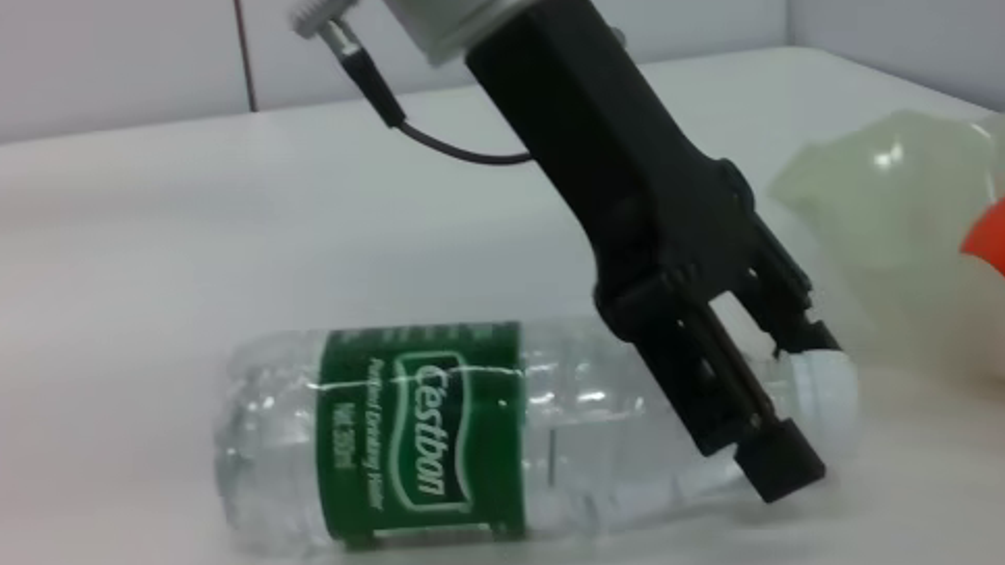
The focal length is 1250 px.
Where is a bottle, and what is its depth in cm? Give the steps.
Position in the image: (482, 428)
Edge pixels: (469, 328), (483, 533)
Span in the image = √((483 - 469)² + (533 - 328)²) = 205 px
Real span ≈ 5.6 cm
Depth = focal length · real span / span in the image = 1250 · 5.6 / 205 = 34.1 cm
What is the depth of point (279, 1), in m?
0.821
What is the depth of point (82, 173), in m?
0.709
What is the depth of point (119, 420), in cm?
43.7
